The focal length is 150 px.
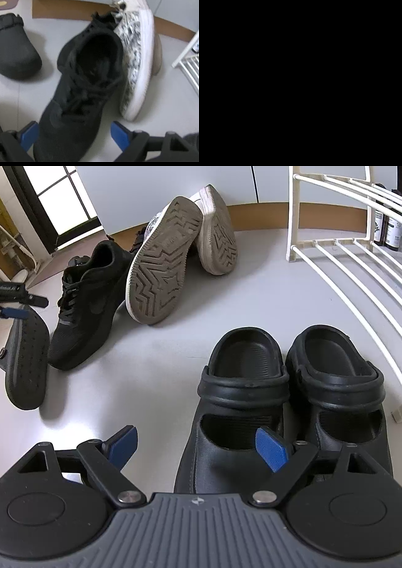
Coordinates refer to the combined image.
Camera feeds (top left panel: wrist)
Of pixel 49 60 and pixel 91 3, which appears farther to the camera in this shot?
pixel 91 3

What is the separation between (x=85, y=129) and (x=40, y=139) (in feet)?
0.243

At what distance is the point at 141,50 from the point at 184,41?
0.656 meters

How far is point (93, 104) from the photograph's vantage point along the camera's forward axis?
0.223 m

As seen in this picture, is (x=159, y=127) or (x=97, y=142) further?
(x=159, y=127)

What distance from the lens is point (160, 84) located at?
1.490 feet

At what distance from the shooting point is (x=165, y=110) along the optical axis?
0.397m

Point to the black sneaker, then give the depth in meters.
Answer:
(84, 83), 0.209 meters

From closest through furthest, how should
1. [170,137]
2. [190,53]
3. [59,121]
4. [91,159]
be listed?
[170,137] < [59,121] < [91,159] < [190,53]

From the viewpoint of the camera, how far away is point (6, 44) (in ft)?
0.958

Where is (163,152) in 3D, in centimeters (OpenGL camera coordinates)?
(3.7, -3.8, -7.0)

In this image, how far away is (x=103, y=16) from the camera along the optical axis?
44.3 cm

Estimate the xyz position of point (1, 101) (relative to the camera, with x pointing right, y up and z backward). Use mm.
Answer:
(-215, -44, -276)

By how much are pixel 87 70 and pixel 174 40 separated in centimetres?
65.5

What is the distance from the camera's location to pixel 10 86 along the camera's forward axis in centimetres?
30.4

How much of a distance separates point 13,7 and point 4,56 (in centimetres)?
38.1

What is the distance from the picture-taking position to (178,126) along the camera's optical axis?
37.7 cm

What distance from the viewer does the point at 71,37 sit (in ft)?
1.545
